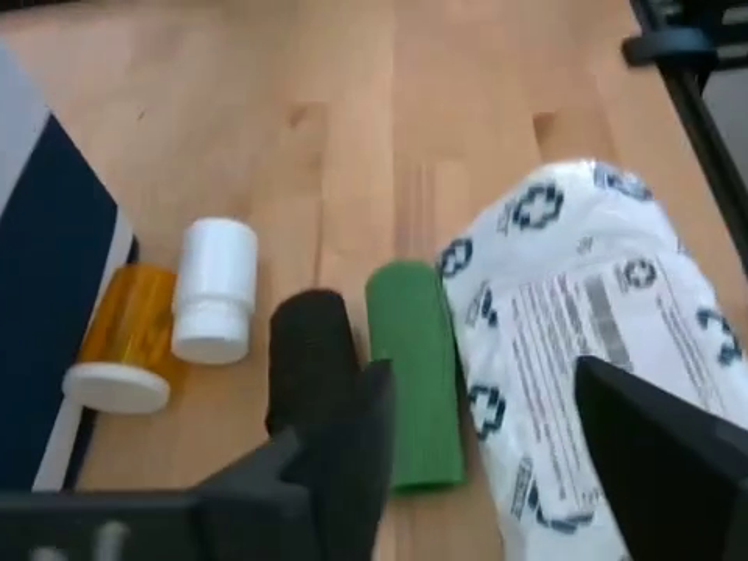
### If this photo were printed on clear film and viewed from the front, would the green block seen at <410, 374> be on the right or left of the flat white green-printed packet seen at <555, 328>?
A. right B. left
B

### If the green block seen at <410, 374> is towed to the right on screen, is it being pulled toward the flat white green-printed packet seen at <555, 328>?
A. no B. yes
B

